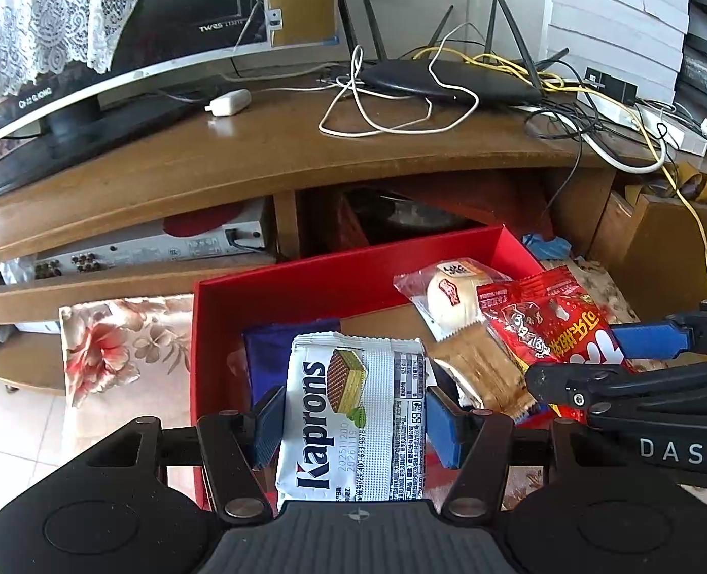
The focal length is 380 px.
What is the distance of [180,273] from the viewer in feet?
1.075

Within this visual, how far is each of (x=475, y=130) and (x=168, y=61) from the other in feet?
1.277

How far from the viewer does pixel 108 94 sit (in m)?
0.550

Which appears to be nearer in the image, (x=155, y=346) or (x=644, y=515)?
(x=644, y=515)

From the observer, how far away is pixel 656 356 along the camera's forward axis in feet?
0.449

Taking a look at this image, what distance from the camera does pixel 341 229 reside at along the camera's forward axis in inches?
15.86

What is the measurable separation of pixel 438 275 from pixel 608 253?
1.029 ft

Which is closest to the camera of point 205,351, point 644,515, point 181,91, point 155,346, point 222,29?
point 644,515

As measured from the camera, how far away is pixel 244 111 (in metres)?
0.434

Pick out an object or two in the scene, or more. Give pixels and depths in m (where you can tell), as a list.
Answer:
- clear-wrapped bun (449, 296)
- red box (279, 291): 0.312 m
- tan cracker pack (482, 367): 0.244 m
- cardboard box (664, 251): 0.375 m
- candy bag (548, 327): 0.161 m

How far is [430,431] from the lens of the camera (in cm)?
12.4

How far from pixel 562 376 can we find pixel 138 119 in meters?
0.563

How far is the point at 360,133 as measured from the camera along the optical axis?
34.7 centimetres

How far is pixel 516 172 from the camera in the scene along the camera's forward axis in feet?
1.745

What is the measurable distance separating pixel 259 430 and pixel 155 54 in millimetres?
498

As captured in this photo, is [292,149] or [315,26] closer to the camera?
[292,149]

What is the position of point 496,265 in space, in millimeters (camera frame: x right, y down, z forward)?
(140, -22, 352)

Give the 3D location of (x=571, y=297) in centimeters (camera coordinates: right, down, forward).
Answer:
(11.4, 0.4, 17.5)
